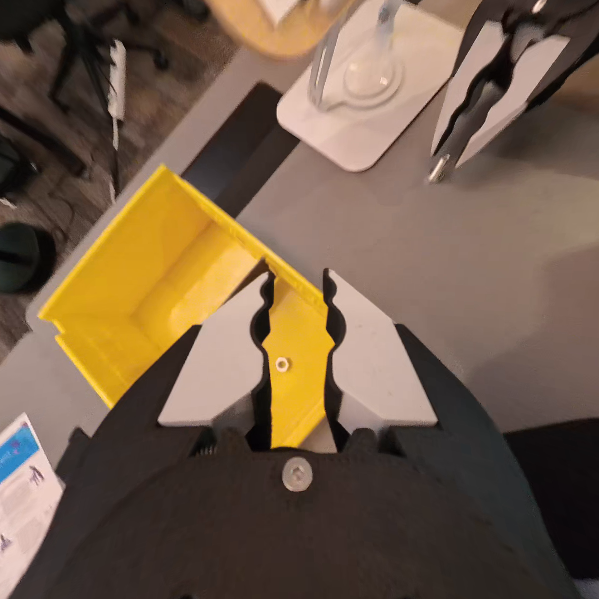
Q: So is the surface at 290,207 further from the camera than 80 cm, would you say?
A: nope
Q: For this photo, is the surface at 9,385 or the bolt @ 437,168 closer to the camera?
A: bolt @ 437,168
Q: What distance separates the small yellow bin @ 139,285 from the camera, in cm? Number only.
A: 34
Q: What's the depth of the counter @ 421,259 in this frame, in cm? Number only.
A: 30
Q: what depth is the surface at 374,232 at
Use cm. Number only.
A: 32
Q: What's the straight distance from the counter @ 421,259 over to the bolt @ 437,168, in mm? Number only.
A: 105
